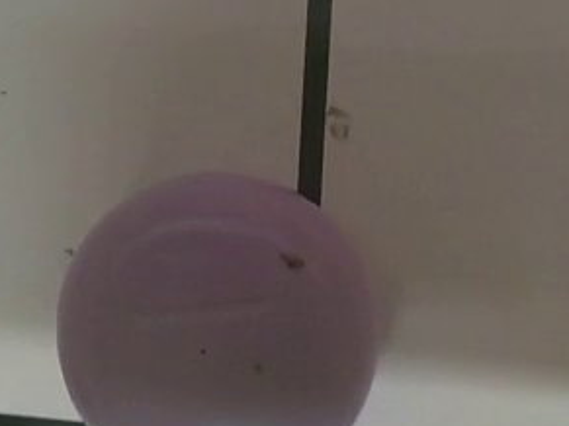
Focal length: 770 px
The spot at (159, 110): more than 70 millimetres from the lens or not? yep
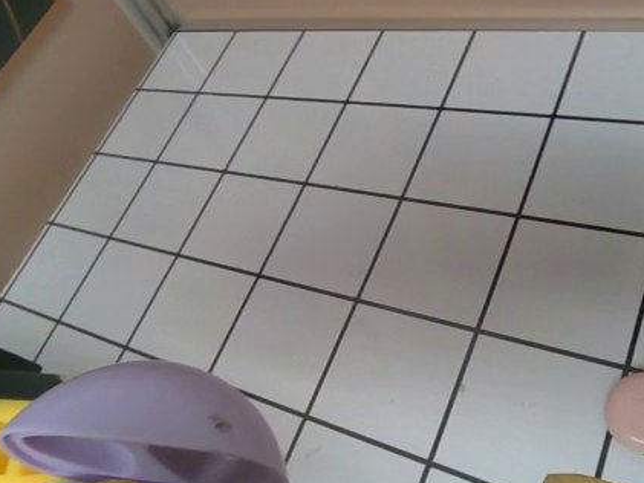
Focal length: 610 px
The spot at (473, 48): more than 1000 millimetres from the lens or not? nope
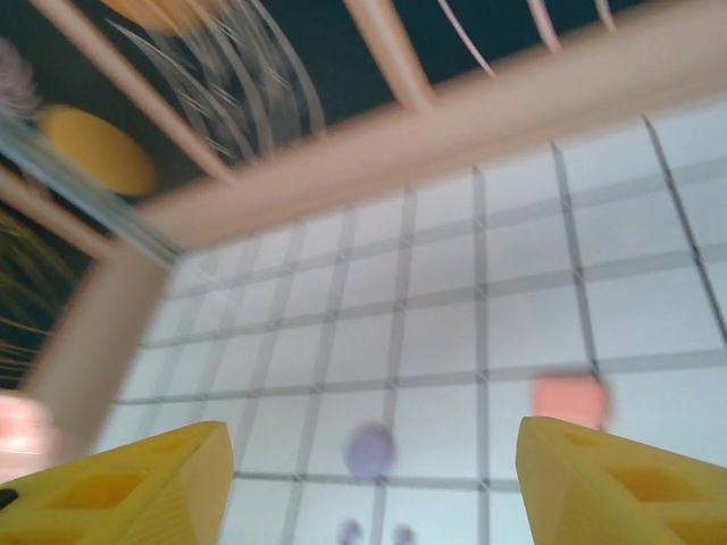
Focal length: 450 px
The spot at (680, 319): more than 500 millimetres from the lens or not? nope
